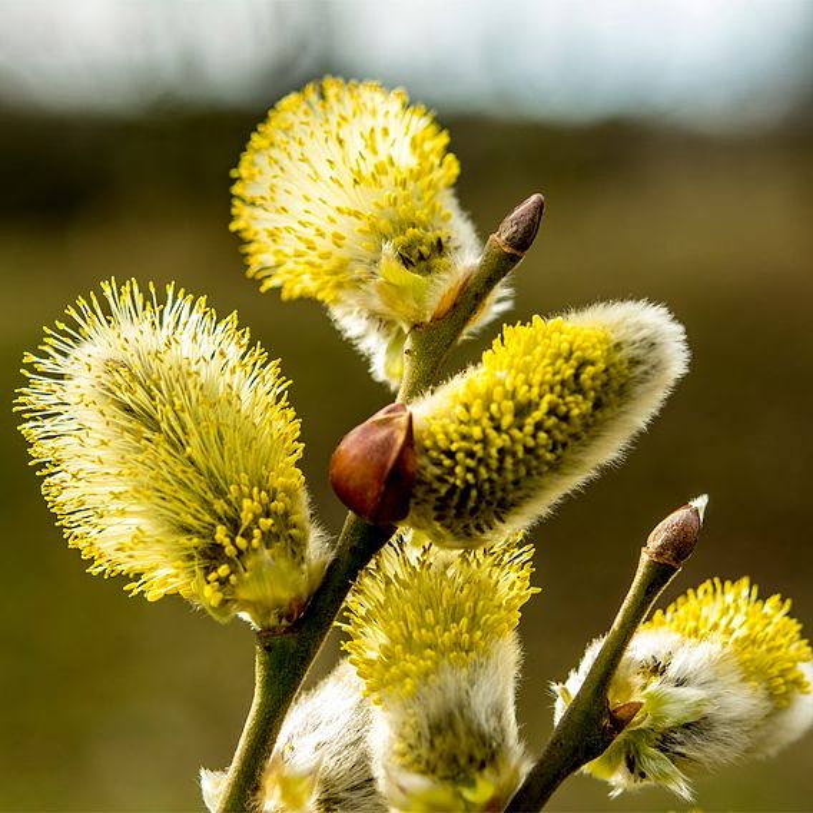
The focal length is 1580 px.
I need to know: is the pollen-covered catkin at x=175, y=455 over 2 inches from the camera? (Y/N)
Y
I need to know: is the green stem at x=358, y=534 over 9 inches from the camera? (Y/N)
N
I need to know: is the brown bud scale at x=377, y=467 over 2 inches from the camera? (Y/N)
Y
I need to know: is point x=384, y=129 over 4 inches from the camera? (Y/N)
Y
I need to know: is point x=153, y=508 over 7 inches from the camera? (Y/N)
N
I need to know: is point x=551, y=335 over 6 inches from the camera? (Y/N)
N
